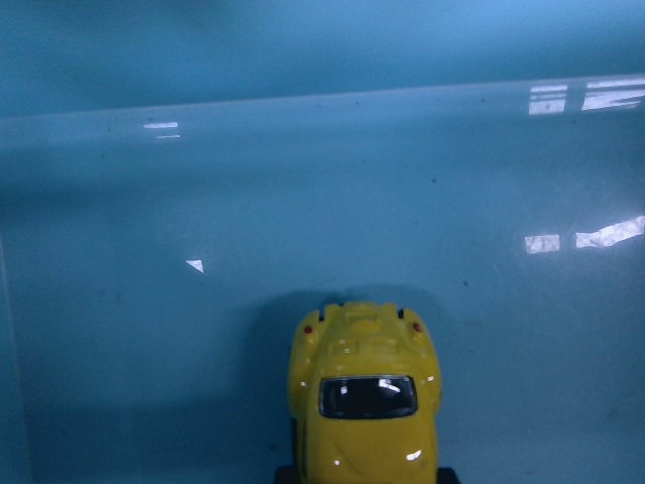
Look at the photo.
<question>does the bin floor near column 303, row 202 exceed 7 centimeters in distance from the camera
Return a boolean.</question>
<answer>True</answer>
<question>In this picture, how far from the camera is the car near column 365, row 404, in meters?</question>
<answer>About 0.123 meters</answer>
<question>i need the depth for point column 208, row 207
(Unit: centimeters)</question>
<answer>About 16.9 centimeters</answer>
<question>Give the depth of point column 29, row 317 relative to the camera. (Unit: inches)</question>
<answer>About 6.7 inches</answer>
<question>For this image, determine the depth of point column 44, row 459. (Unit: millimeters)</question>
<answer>About 174 millimeters</answer>
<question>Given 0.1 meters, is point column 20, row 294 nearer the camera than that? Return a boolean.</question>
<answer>False</answer>
